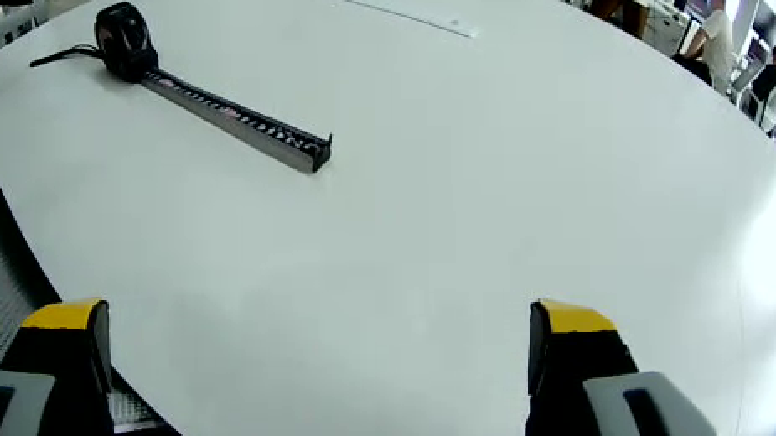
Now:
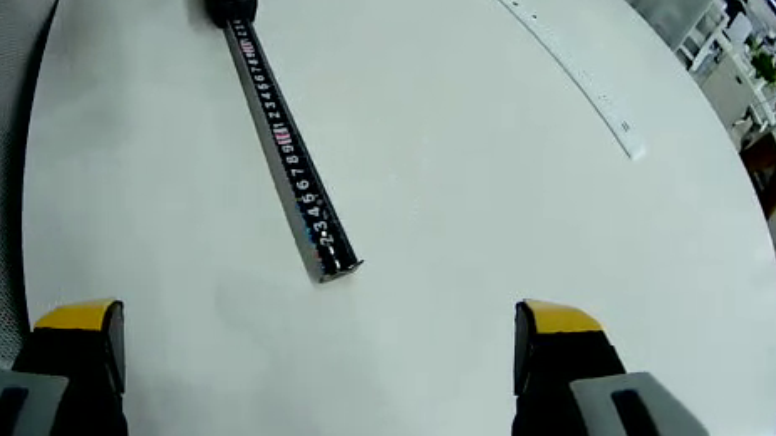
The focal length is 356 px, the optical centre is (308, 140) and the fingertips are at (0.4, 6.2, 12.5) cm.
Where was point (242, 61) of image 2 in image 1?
[168, 91]
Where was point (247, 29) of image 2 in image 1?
[157, 73]
